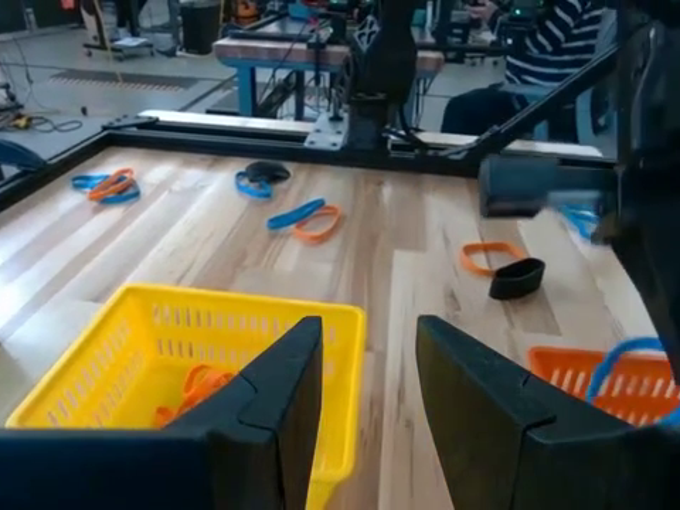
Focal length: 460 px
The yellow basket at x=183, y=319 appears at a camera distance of 0.29 m.
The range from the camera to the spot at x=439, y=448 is 0.09 m.
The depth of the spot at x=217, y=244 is 0.44 m.
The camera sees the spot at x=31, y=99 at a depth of 3.78 m.
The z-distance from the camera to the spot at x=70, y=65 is 4.73 m.
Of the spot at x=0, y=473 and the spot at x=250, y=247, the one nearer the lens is the spot at x=0, y=473.
